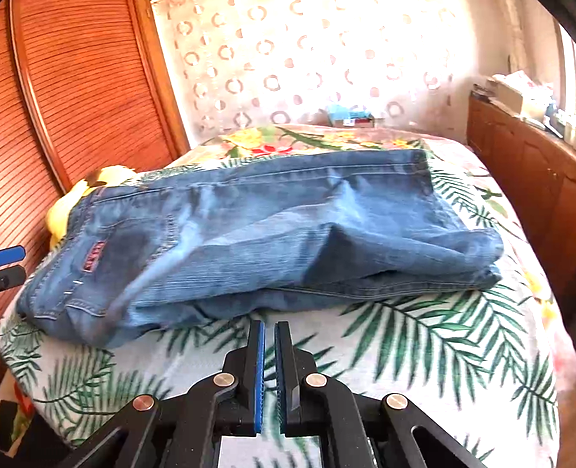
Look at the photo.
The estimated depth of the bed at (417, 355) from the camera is 14.3 centimetres.
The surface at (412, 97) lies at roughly 161.9 centimetres from the camera.
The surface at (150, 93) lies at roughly 107.2 centimetres from the camera.
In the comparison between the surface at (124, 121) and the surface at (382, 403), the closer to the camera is the surface at (382, 403).
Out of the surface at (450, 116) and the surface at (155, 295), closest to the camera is the surface at (155, 295).
